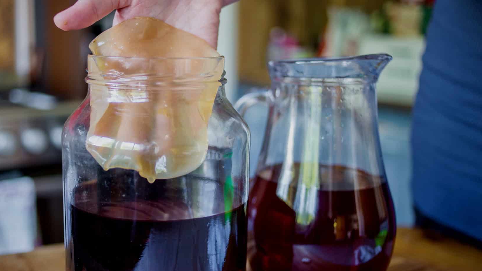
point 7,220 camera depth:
188 centimeters.
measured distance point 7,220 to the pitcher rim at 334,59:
129 centimeters.
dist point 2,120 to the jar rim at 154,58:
137 centimeters.
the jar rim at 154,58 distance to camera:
68 centimeters.
